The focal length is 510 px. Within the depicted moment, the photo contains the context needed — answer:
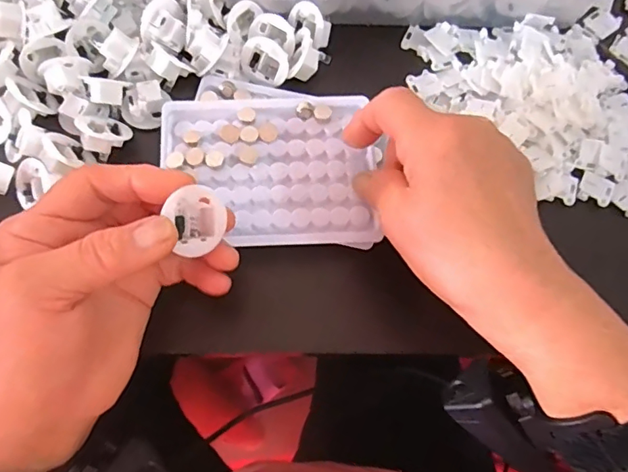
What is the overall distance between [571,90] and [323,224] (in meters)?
0.180

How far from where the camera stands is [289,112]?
324mm

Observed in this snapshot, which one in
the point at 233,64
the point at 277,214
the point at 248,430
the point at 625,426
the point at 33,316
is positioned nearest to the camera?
the point at 33,316

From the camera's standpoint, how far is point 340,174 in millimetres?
313

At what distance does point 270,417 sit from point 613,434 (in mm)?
759

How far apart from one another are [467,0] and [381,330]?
0.230m

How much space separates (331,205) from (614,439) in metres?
0.179

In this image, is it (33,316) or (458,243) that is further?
(458,243)

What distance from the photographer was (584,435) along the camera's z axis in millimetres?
225

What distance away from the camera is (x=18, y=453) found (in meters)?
0.216

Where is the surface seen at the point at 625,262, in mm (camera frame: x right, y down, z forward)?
(193, 17, 327)

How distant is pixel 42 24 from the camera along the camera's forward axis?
31.3 cm

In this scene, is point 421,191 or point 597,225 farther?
point 597,225

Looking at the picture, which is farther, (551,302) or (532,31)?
(532,31)

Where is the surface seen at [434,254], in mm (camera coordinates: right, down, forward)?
(54, 9, 234)

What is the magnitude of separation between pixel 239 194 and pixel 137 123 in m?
0.089

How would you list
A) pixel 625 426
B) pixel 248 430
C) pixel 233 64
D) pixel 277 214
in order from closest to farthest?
pixel 625 426 < pixel 277 214 < pixel 233 64 < pixel 248 430

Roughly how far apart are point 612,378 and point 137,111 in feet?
0.967

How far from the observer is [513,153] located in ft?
0.800

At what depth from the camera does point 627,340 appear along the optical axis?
0.726 feet

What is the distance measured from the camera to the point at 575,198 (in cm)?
32.6

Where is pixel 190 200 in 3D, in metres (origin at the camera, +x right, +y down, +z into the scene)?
(-0.056, -0.016, 0.231)

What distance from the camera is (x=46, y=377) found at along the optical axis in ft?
0.673
